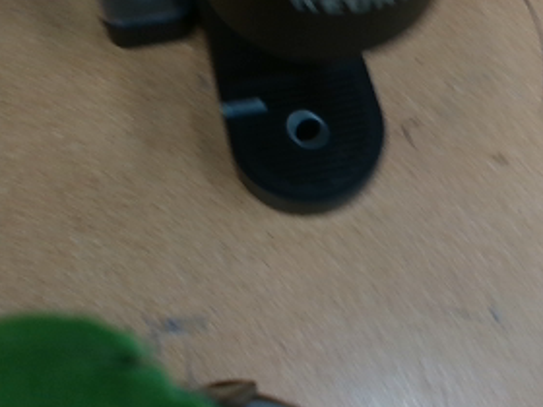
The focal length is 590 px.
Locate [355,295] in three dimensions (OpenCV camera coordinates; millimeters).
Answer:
(61, 66, 425)

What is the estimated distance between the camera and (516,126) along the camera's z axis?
1.554 ft

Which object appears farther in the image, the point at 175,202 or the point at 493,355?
the point at 175,202

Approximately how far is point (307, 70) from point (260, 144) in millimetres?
72

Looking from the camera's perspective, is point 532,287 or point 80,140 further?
point 80,140

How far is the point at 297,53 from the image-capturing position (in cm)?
26.2

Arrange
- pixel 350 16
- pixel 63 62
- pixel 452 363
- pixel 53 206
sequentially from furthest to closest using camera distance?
pixel 63 62 > pixel 53 206 > pixel 452 363 > pixel 350 16

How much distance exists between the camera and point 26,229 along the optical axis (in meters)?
0.445

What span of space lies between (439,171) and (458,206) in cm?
3.1

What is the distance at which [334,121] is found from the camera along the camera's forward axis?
0.443 metres

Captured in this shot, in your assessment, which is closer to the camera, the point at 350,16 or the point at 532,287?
the point at 350,16

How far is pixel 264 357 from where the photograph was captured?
0.410 metres

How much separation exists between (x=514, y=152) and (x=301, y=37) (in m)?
0.280

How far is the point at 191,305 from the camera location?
42.4cm

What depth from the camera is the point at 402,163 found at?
18.21 inches

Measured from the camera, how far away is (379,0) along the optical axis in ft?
0.770

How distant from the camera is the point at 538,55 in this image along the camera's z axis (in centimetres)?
49.8

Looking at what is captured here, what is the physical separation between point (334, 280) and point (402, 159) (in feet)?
0.367

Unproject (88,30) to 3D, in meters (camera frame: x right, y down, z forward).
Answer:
(-0.154, -0.146, 0.508)

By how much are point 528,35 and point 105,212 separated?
1.241 feet

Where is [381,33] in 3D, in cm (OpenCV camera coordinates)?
(4.7, -7.2, 25.4)

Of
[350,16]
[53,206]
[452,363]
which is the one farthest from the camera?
[53,206]

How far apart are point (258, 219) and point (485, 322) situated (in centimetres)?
17.8
